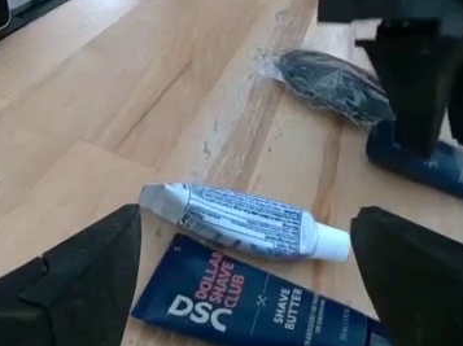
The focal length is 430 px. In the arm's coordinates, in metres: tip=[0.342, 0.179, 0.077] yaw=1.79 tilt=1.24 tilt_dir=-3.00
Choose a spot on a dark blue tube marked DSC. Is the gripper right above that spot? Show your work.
Dark blue tube marked DSC: pixel (235, 302)
Going straight down, the gripper lands at: (191, 344)
Gap right in the picture ≈ 0.014 m
Gap up in the picture ≈ 0.012 m
Picture right, in the arm's axes = (cos(yaw), sin(yaw)) = (cos(1.79), sin(1.79)) = (-0.217, 0.976)
Picture up, in the arm's axes = (-sin(yaw), cos(yaw)) = (-0.976, -0.217)
Move = gap right * picture right + gap up * picture up = 0.014 * (-0.217, 0.976) + 0.012 * (-0.976, -0.217) = (-0.015, 0.011) m
New position = tip + move = (0.342, 0.179) + (-0.015, 0.011) = (0.327, 0.190) m
Distance to move = sqrt((-0.015)^2 + 0.011^2) = 0.019 m
Lined up (within 0.02 m)? 0.019 < 0.02, so yes
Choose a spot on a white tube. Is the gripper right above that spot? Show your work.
White tube: pixel (241, 222)
Going straight down, the gripper lands at: (191, 344)
Gap right in the picture ≈ 0.017 m
Gap up in the picture ≈ 0.046 m
Picture right, in the arm's axes = (cos(yaw), sin(yaw)) = (cos(1.79), sin(1.79)) = (-0.217, 0.976)
Picture up, in the arm's axes = (-sin(yaw), cos(yaw)) = (-0.976, -0.217)
Move = gap right * picture right + gap up * picture up = 0.017 * (-0.217, 0.976) + 0.046 * (-0.976, -0.217) = (-0.049, 0.007) m
New position = tip + move = (0.342, 0.179) + (-0.049, 0.007) = (0.293, 0.186) m
Distance to move = sqrt((-0.049)^2 + 0.007^2) = 0.049 m
Lined up (within 0.02 m)? 0.049 >= 0.02, so no
